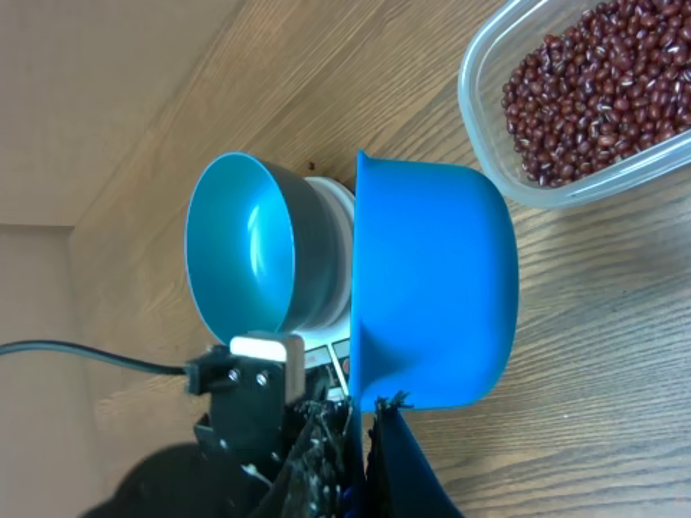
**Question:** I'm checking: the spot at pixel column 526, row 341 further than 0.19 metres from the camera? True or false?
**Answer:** True.

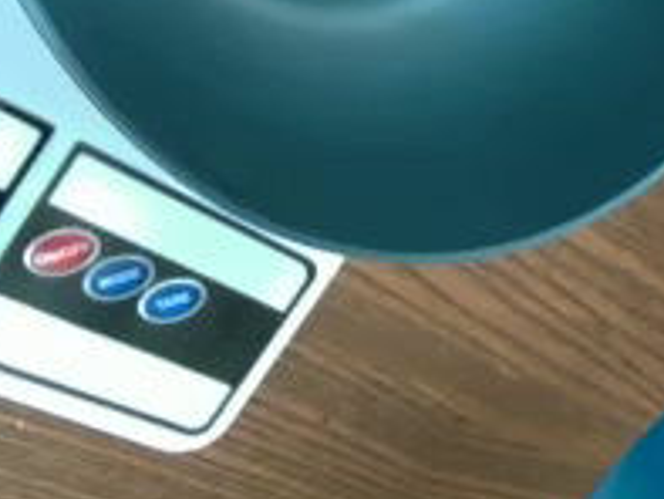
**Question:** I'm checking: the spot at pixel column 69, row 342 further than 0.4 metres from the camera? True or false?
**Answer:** False.

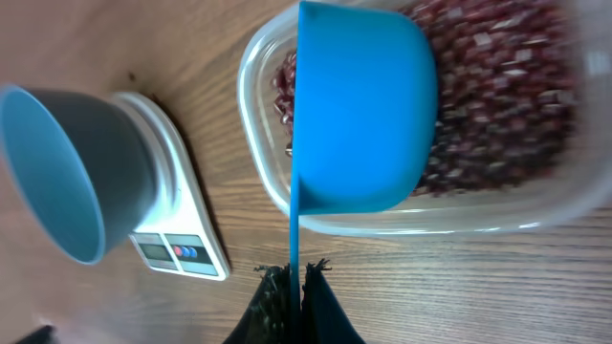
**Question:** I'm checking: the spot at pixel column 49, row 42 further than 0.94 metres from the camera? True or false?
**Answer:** False.

